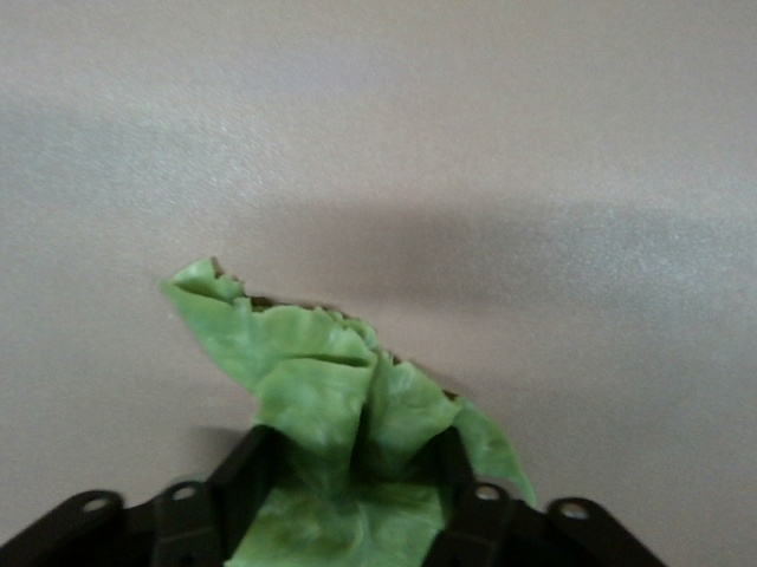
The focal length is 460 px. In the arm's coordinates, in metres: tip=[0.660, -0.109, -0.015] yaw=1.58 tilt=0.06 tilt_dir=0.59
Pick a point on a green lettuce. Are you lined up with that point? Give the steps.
Green lettuce: pixel (350, 502)
Going straight down, the gripper lands at: (353, 461)
Offset right in the picture ~ 0.000 m
Offset up in the picture ~ -0.001 m
Picture right, in the arm's axes = (cos(yaw), sin(yaw)) = (cos(1.58), sin(1.58)) = (-0.009, 1.000)
Picture up, in the arm's axes = (-sin(yaw), cos(yaw)) = (-1.000, -0.009)
Move = offset right * picture right + offset up * picture up = 0.000 * (-0.009, 1.000) + (-0.001) * (-1.000, -0.009) = (0.001, 0.000) m
Goal = tip + move = (0.660, -0.109) + (0.001, 0.000) = (0.661, -0.109) m
Distance to move = sqrt(0.001**2 + 0.000**2) = 0.001 m
Lined up (within 0.02 m)? 0.001 < 0.02, so yes
